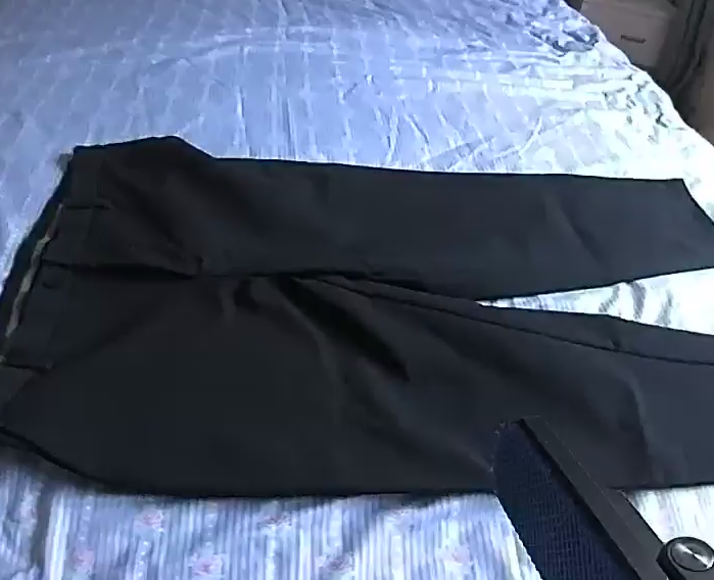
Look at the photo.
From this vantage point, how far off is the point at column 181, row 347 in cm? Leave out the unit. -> 54.4
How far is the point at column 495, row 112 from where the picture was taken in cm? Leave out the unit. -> 94.1
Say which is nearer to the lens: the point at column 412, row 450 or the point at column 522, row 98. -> point at column 412, row 450
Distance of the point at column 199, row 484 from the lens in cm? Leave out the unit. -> 46.7
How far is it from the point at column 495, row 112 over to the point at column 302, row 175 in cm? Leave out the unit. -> 37.9
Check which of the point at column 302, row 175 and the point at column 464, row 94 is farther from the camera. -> point at column 464, row 94
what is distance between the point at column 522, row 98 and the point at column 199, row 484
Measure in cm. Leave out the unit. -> 81.3
